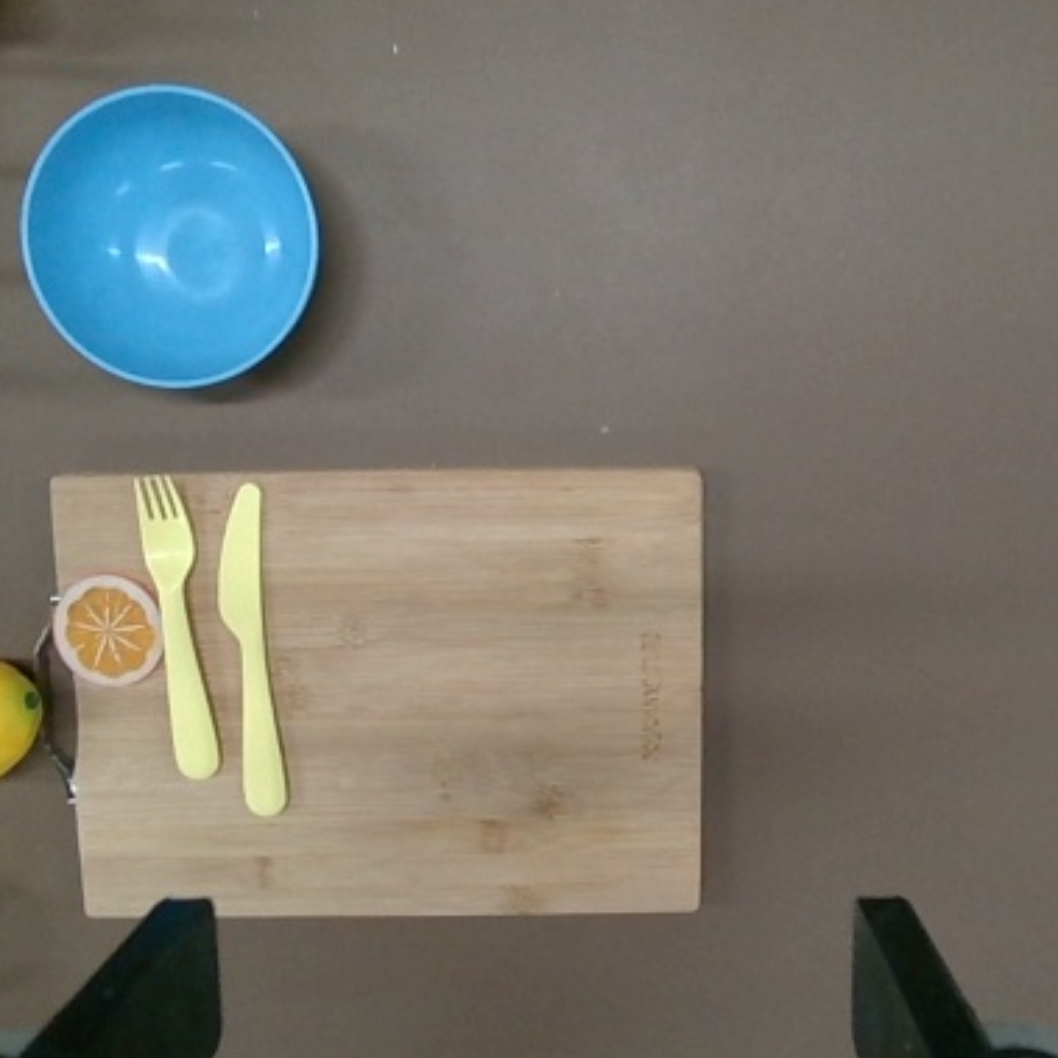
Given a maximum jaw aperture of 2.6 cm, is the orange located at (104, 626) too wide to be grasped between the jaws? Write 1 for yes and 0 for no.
1
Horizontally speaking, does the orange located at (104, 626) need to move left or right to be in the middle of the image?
right
